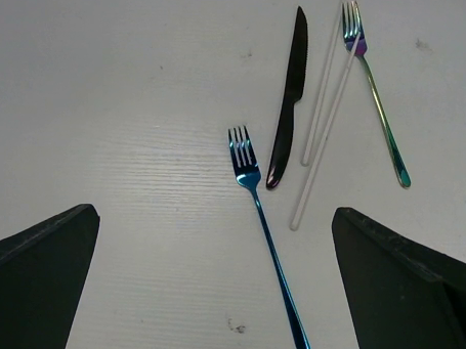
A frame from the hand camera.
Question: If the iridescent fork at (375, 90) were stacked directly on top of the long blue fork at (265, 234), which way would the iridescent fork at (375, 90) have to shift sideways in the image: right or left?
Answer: Left.

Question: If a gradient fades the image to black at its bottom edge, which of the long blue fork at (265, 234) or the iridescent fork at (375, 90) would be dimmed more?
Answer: The long blue fork.

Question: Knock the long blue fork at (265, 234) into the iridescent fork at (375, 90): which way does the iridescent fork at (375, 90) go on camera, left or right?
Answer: Right.

